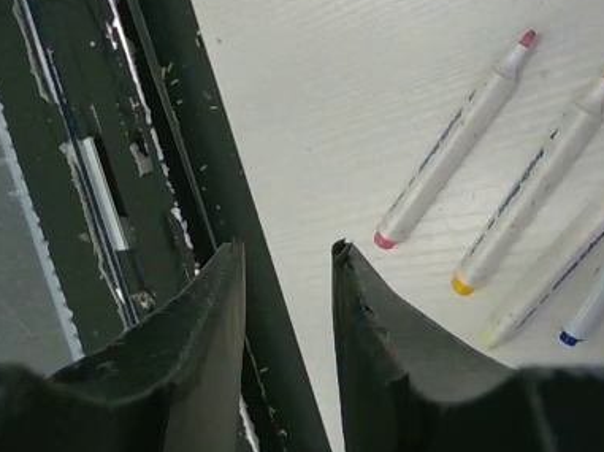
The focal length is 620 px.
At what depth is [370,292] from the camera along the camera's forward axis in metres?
0.11

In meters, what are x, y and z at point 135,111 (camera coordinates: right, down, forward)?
(-0.092, -0.063, 0.339)

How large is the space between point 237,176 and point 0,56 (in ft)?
0.58

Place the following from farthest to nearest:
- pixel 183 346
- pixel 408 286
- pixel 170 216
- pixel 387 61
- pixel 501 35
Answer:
pixel 170 216, pixel 408 286, pixel 387 61, pixel 501 35, pixel 183 346

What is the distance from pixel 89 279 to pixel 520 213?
0.26 metres

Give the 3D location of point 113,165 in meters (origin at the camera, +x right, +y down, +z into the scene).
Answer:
(-0.110, -0.035, 0.357)

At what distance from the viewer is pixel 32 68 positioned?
360 mm

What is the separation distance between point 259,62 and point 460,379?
0.811 feet

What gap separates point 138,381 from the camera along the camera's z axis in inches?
2.84

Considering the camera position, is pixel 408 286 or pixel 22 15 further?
pixel 22 15

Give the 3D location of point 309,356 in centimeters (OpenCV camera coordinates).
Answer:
(0.4, 6.7, 32.7)

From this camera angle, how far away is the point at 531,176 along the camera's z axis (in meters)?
0.24

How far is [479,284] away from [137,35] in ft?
0.73

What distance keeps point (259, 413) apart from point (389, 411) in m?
0.31

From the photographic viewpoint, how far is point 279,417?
0.36 metres

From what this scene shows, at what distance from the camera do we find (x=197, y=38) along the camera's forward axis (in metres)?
0.33

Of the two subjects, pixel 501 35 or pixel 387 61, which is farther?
pixel 387 61

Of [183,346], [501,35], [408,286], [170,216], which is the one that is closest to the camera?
[183,346]

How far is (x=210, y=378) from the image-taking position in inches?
3.44

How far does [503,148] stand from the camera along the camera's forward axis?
0.25 m

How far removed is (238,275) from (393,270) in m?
0.17

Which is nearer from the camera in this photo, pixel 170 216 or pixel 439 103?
pixel 439 103

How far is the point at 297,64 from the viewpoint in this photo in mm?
287
